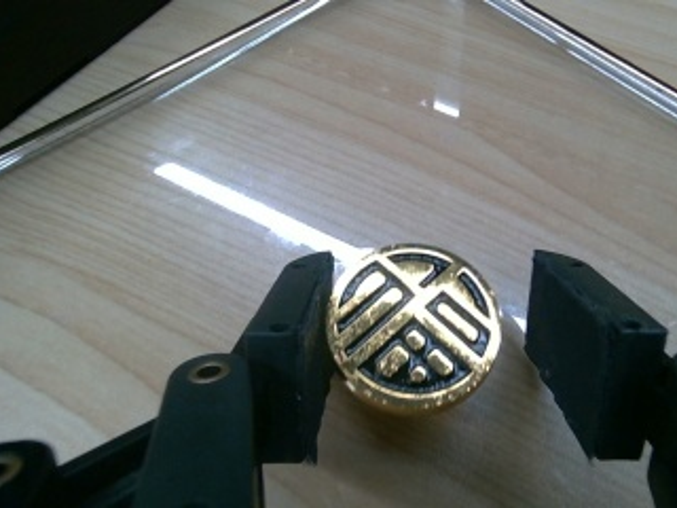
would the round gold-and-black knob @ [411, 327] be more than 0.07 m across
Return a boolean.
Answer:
False
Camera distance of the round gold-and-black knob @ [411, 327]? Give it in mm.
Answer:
79 mm.
